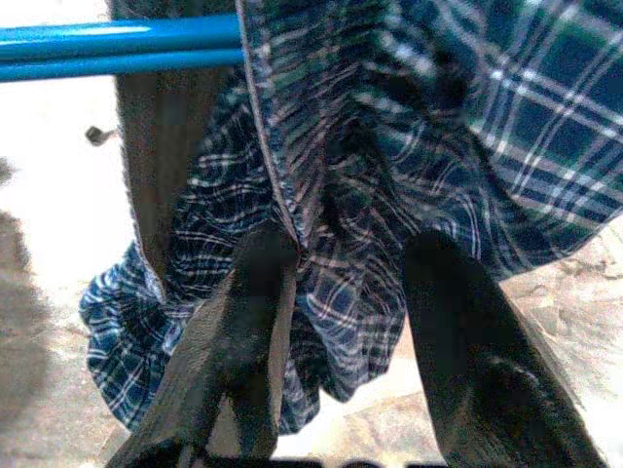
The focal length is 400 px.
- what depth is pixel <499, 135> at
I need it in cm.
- 8.6 centimetres
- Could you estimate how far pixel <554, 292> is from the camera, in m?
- 1.075 metres
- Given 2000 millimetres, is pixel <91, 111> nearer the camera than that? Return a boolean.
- true
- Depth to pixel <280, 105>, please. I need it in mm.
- 75 millimetres
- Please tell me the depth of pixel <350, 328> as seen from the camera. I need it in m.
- 0.132 metres
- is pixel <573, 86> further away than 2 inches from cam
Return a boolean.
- true
